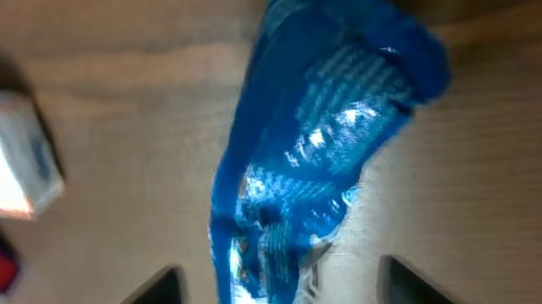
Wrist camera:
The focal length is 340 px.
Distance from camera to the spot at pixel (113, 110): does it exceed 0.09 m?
yes
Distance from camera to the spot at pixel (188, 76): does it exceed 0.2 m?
no
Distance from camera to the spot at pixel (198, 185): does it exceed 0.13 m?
yes
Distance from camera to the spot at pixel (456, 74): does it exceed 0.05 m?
yes
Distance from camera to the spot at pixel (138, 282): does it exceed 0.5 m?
no
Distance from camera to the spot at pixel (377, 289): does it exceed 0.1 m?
yes
